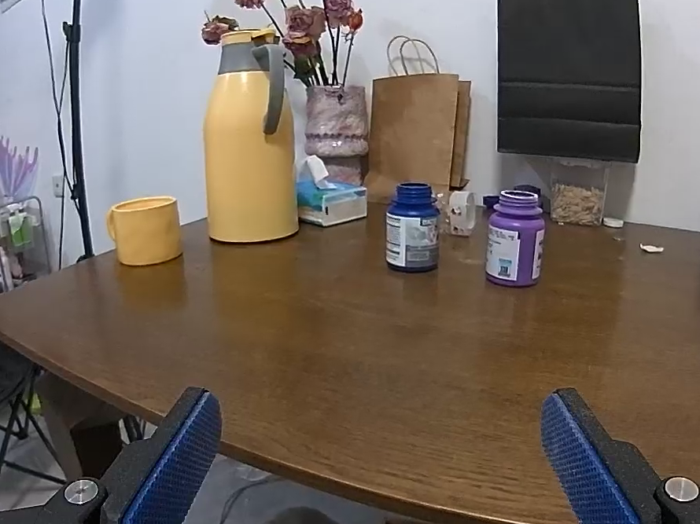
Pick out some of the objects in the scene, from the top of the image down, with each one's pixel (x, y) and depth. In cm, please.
- flower vase: [337, 117]; 91.9 cm
- brown paper bag: [419, 128]; 89.6 cm
- yellow thermos jug: [248, 139]; 63.0 cm
- tissue box: [338, 203]; 78.0 cm
- dark blue bottle: [413, 217]; 54.2 cm
- purple bottle: [517, 226]; 49.7 cm
- yellow mug: [143, 231]; 56.9 cm

